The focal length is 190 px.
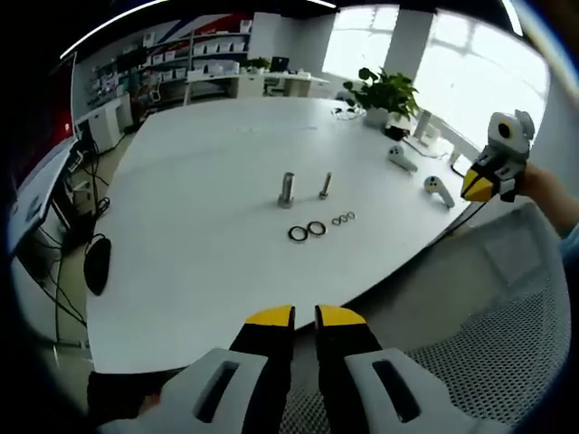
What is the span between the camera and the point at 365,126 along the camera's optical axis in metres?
0.897

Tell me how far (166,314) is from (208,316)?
0.220 feet

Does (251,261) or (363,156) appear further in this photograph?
(363,156)

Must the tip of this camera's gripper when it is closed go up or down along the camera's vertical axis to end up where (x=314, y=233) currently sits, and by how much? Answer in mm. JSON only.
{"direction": "up", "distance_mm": 27}

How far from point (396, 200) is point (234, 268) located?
1.367 feet

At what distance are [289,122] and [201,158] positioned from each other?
0.421 metres

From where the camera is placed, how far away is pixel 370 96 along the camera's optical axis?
0.793 metres

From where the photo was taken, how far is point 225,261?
27.1 cm

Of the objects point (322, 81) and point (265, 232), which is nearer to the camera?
point (265, 232)

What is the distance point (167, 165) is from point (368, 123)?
98.6 cm

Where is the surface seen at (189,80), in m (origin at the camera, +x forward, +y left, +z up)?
(1.893, 1.657, 2.080)

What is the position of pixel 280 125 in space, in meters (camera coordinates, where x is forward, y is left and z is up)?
(0.678, 0.080, 0.370)

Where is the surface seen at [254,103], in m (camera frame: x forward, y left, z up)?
(0.888, 0.256, 0.641)

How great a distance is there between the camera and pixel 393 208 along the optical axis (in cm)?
43.1

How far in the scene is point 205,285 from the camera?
23.9 centimetres

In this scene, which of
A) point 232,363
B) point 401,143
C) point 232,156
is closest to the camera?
point 232,363

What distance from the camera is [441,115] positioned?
1.730 meters

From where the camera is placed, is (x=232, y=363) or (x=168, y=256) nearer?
(x=232, y=363)

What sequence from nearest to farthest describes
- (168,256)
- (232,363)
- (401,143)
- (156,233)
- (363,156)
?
1. (232,363)
2. (168,256)
3. (156,233)
4. (363,156)
5. (401,143)

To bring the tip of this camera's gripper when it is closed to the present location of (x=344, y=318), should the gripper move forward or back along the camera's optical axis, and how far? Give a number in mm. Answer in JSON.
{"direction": "back", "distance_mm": 35}

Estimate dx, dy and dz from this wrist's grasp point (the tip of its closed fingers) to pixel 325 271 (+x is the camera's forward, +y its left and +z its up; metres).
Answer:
(0.165, -0.039, -0.029)

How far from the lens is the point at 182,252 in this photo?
26.4cm

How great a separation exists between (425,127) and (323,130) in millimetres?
781

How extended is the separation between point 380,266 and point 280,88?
5.135 metres

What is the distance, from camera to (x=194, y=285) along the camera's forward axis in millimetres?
235

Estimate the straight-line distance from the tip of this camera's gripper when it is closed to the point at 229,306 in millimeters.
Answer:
154

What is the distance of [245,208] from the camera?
35.2 cm
